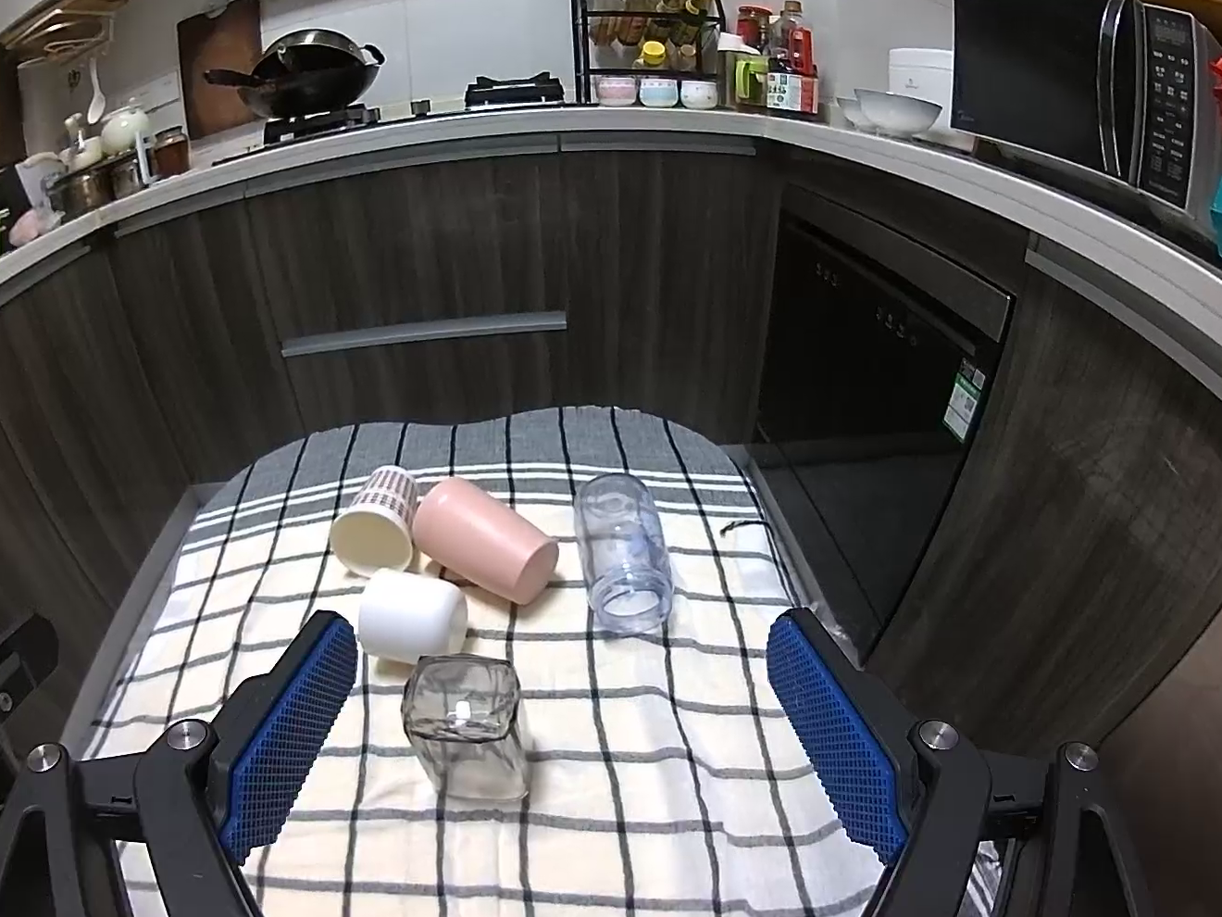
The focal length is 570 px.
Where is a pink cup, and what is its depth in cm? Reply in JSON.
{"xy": [467, 533], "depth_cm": 44.2}
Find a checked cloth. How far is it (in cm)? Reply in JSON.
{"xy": [679, 875], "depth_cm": 25.8}
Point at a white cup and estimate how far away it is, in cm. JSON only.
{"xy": [411, 616], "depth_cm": 37.4}
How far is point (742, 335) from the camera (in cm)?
111.9
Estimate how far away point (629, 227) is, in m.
0.98
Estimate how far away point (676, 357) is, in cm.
114.6
